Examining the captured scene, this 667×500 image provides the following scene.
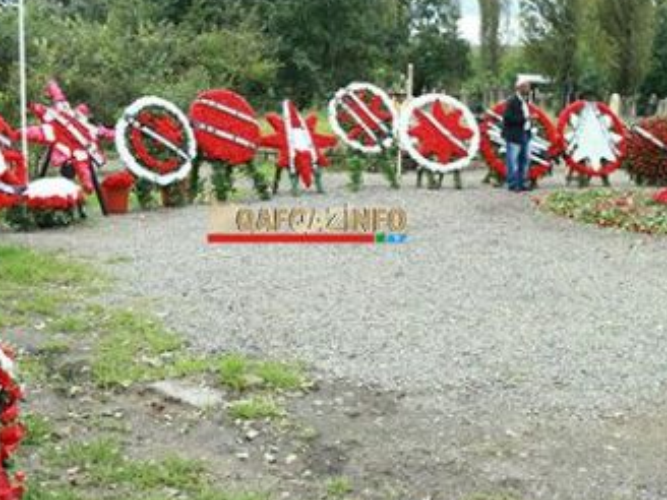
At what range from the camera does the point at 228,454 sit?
15.1 feet

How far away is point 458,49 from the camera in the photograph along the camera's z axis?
109 ft

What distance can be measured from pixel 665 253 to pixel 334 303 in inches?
156

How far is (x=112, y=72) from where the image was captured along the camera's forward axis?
2033 cm

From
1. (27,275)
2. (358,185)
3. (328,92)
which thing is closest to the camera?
(27,275)

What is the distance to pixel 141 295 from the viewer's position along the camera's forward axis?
7.70 m

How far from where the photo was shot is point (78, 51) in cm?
2055

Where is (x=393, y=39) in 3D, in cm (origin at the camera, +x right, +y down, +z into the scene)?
(194, -679, 2957)

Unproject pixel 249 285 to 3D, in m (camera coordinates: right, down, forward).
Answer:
(-0.73, 0.31, 8.08)

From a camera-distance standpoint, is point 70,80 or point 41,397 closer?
point 41,397

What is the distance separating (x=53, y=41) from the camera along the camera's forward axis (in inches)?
823

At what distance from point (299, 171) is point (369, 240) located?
3.61 m

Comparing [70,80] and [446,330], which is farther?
[70,80]

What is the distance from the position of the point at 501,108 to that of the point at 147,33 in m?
11.9

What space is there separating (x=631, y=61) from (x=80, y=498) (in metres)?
27.3

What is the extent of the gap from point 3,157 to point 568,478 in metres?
8.16

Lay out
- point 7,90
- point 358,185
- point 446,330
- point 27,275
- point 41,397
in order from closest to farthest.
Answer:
point 41,397 < point 446,330 < point 27,275 < point 358,185 < point 7,90

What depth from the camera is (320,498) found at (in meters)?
4.14

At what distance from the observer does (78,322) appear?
6.79 m

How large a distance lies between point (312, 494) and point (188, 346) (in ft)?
7.60

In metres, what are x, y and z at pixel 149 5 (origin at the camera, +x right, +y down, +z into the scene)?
(-5.23, -6.99, 26.48)

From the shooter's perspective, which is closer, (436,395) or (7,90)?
(436,395)

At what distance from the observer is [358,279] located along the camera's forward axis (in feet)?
27.4
